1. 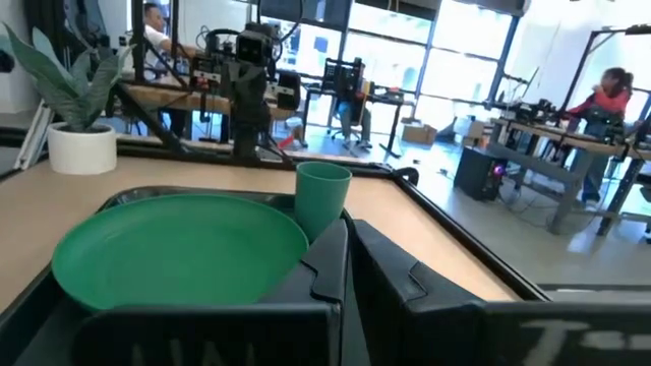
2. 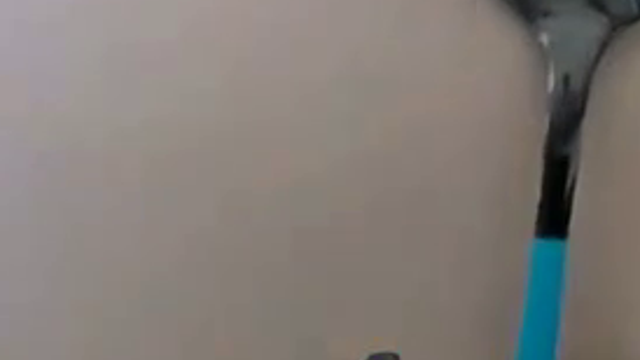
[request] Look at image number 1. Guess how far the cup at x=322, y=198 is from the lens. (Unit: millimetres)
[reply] 432 millimetres
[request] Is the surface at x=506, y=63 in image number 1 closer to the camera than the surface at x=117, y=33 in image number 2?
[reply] no
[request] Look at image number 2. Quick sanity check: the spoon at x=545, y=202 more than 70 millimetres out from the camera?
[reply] yes
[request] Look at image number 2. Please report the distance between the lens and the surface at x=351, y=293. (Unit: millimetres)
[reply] 125 millimetres
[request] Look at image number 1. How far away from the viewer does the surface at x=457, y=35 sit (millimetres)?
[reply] 5054 millimetres
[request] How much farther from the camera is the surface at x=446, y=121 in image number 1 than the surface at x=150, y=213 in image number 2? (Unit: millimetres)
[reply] 5387 millimetres
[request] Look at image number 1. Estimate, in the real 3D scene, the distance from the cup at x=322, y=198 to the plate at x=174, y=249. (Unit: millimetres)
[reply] 187 millimetres
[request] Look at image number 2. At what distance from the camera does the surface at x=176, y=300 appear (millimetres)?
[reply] 133 millimetres
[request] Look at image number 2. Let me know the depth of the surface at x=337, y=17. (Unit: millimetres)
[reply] 125 millimetres
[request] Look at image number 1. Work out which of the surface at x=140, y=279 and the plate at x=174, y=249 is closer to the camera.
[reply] the surface at x=140, y=279
